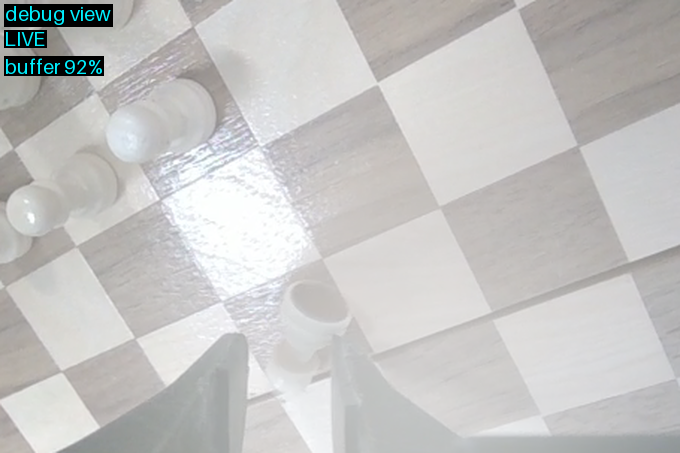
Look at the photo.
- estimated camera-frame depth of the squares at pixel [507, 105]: 131 mm
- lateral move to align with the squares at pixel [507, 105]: right: 44 mm
